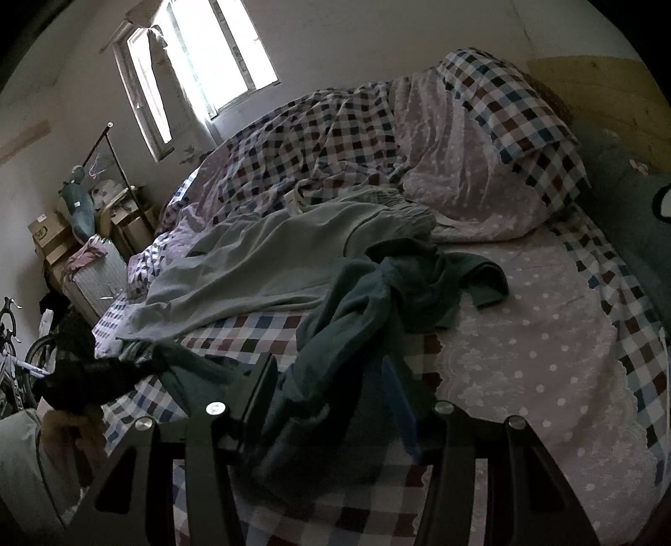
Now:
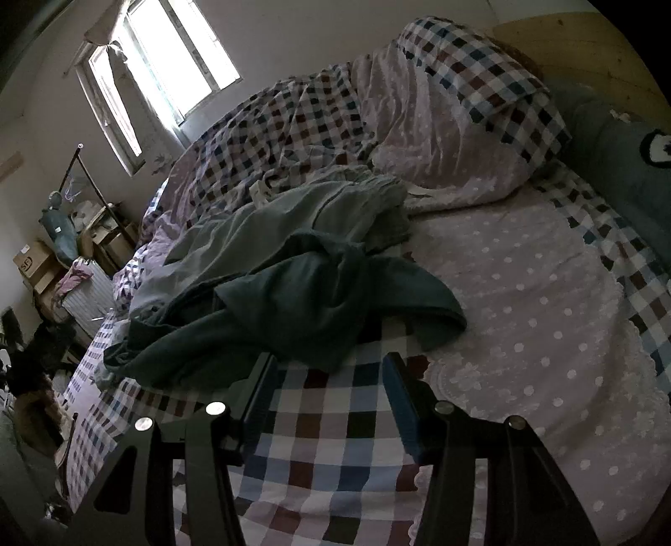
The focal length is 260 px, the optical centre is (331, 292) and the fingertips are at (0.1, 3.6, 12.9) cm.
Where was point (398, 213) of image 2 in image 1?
[425, 239]
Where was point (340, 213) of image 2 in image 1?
[374, 234]
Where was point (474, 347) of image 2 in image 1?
[481, 370]
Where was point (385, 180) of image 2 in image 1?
[417, 209]
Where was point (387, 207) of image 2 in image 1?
[417, 234]
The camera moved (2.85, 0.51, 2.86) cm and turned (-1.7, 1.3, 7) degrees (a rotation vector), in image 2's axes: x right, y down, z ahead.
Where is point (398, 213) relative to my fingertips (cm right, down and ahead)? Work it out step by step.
Match in image 1: (425, 239)
Lens distortion: too large to triangulate
Depth ≈ 32.6 cm
Right of the camera ≈ 8.9 cm
Down from the camera ≈ -10.5 cm
Offset = (right, down, depth) - fingertips = (8.9, -10.5, 32.6) - (0.1, 3.6, 12.9) = (8.8, -14.1, 19.7) cm
Would the fingertips close on that exact spot? no
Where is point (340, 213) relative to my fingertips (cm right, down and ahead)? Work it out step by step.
Match in image 1: (374, 234)
Lens distortion: small
Without the rotation = (374, 234) rotated by (1.7, -1.3, -7) degrees = (360, 222)
Shift in x = 360 - 340 = 20 px
Pixels from centre = 360 - 331 = 29 px
Depth = (focal length × move right - pixels from centre × move ahead) / shift = (260 × 2.85 - 29 × 2.86) / 20 = (741 - 82.94) / 20 = 658.06 / 20 = 32.9 cm
Right of the camera ≈ 1.2 cm
Down from the camera ≈ -10.3 cm
Offset = (right, down, depth) - fingertips = (1.2, -10.3, 32.9) - (0.1, 3.6, 12.9) = (1.1, -13.9, 20.0) cm
Would the fingertips close on that exact spot? no
